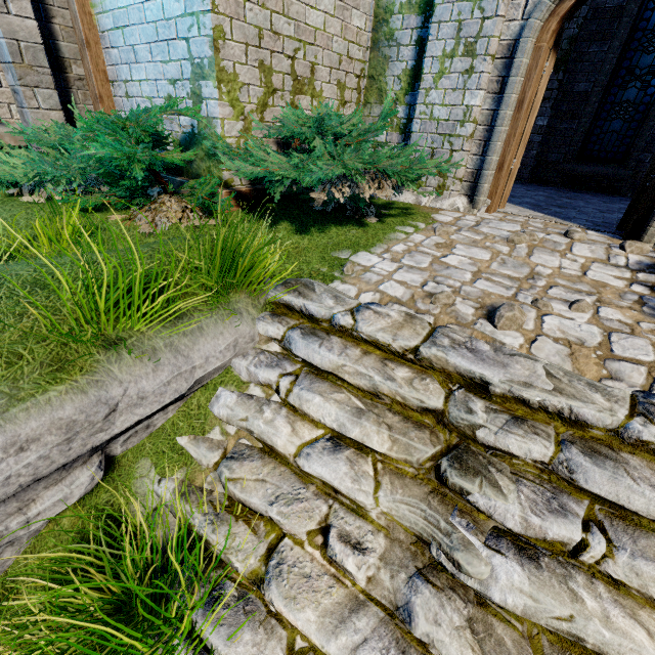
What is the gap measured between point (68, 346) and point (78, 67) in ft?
18.1

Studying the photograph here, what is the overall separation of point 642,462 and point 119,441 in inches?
135

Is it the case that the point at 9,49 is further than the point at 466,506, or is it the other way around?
the point at 9,49

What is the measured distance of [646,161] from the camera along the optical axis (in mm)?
7625

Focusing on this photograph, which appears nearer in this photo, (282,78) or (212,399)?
(212,399)

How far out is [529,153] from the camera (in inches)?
342

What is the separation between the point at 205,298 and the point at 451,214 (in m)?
3.99

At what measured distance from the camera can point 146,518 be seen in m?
2.33

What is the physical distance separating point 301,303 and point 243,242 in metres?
0.73

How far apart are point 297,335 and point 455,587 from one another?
1983 millimetres

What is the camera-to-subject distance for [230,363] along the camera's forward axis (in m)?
2.87

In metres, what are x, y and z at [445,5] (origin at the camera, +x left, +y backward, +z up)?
(-1.58, -4.39, 4.31)

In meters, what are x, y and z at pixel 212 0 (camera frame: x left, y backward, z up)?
(1.20, -3.42, 3.41)

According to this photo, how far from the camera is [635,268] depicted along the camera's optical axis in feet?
11.7

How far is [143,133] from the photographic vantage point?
374 cm

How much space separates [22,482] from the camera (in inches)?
68.3

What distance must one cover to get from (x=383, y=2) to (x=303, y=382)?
5984 millimetres

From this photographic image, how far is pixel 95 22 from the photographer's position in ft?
15.5

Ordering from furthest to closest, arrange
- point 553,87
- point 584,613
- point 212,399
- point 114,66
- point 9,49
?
point 553,87
point 114,66
point 9,49
point 212,399
point 584,613

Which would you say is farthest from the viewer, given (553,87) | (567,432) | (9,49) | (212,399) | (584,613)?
(553,87)

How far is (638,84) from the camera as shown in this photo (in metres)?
7.56

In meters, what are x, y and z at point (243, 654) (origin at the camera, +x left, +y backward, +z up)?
(0.47, -1.83, -1.83)

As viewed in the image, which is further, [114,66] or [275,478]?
[114,66]
